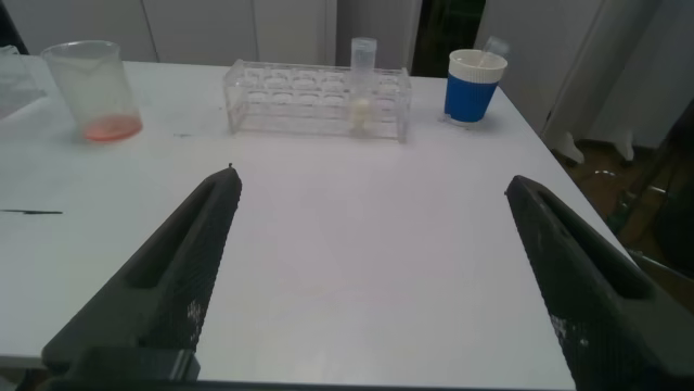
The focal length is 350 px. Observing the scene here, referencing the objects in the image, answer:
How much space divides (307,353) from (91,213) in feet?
0.861

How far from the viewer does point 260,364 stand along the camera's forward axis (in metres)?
0.243

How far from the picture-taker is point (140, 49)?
1331 mm

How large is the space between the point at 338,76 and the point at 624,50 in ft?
5.501

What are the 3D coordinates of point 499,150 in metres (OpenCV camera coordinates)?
(0.207, -0.065, 0.468)

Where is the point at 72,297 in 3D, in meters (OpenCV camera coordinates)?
(-0.215, 0.077, 0.276)

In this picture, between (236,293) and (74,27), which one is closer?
(236,293)

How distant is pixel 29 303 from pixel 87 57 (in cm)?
29.4

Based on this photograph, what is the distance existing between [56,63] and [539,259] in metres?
0.493

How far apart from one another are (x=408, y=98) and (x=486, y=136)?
13.5cm

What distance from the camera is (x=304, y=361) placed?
0.246 m

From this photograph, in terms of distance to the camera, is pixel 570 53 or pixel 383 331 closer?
pixel 383 331

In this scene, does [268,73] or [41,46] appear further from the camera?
[41,46]

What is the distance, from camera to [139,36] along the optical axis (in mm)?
1301

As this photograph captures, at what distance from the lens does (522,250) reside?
1.088 feet

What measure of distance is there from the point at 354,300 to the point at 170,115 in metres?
0.395

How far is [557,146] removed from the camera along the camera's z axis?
1.693m

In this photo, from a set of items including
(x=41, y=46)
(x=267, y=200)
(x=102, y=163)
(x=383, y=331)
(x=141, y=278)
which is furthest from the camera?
(x=41, y=46)

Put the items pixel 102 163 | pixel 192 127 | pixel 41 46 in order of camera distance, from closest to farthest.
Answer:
pixel 102 163, pixel 192 127, pixel 41 46

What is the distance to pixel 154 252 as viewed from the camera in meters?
0.082

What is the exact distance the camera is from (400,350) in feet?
0.833

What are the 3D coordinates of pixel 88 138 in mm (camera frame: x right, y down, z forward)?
(-328, -78, 447)

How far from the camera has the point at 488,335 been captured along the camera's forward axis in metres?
0.265
